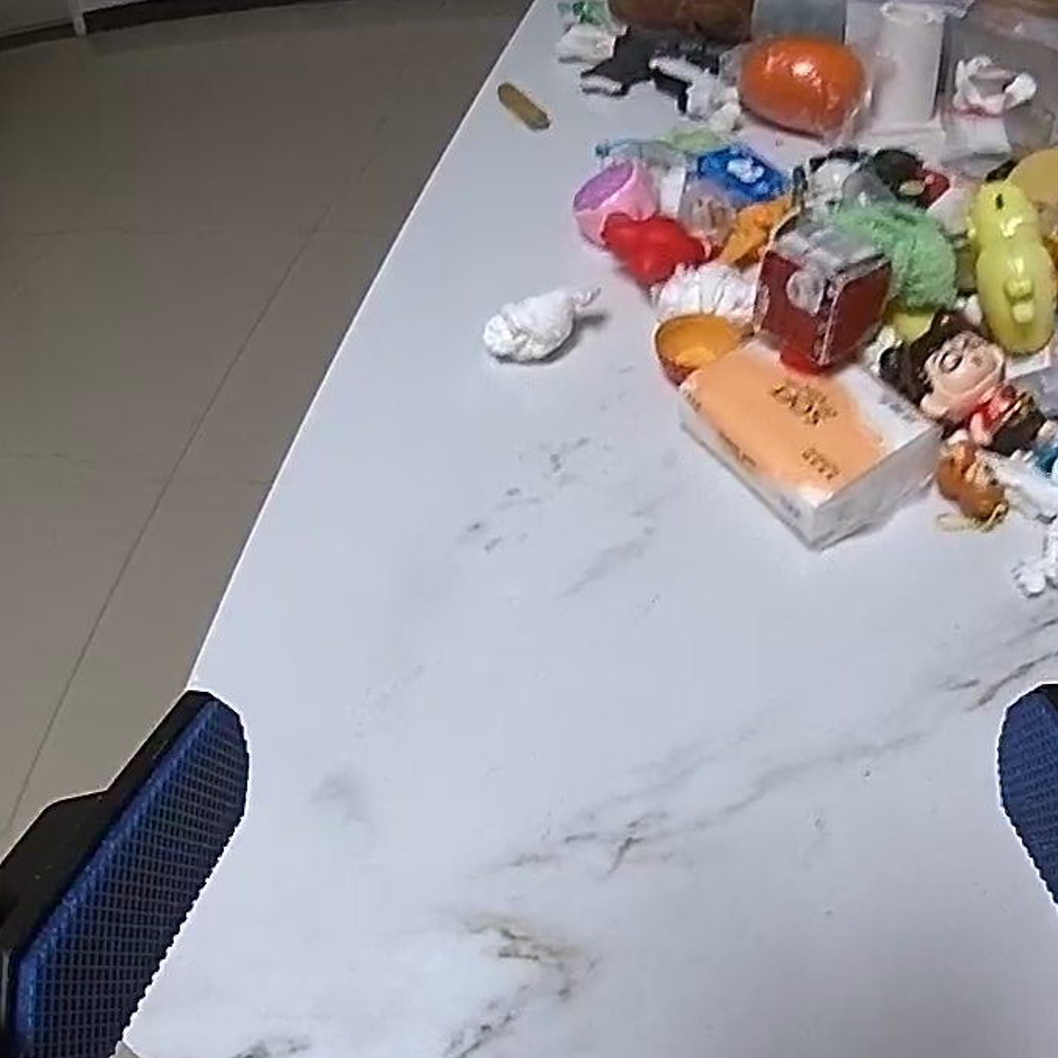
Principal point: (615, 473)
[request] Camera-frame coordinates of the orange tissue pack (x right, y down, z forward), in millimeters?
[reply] (87, -3, 475)
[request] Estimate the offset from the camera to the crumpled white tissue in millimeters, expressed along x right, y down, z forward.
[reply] (-55, -71, 566)
